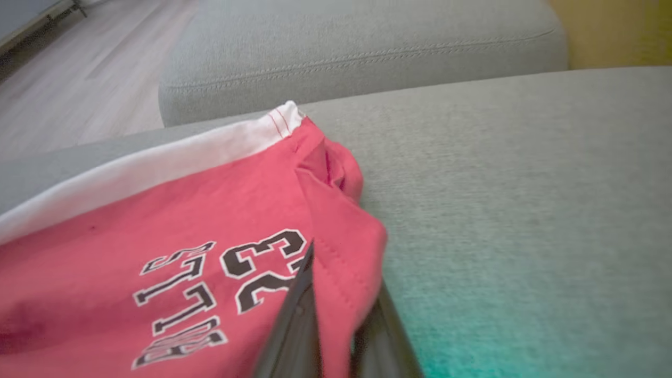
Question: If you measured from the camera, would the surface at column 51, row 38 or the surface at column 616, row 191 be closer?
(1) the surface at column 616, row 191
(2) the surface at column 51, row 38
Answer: 1

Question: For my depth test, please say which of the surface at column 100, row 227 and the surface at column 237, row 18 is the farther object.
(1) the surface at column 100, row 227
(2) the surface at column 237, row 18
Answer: 2

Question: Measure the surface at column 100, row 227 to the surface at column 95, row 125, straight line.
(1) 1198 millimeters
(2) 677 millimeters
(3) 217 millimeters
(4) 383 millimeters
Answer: 1

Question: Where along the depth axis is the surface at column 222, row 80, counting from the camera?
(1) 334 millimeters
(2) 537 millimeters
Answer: 1

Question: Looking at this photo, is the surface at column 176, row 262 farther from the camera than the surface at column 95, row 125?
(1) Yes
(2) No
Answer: 2

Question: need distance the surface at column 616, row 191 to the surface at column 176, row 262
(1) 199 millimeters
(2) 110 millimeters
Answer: 1

